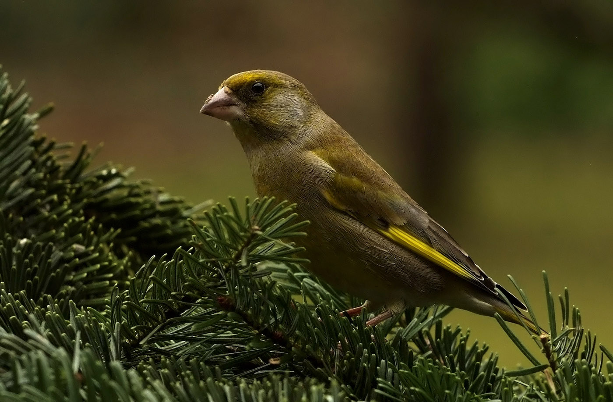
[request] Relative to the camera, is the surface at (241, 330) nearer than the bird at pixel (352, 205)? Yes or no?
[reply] Yes.
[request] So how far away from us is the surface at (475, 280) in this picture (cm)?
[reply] 34.4
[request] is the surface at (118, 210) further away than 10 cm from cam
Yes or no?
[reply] Yes.
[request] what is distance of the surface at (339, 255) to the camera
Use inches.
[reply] 12.5
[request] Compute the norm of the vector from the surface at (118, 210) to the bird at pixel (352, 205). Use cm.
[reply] 7.6
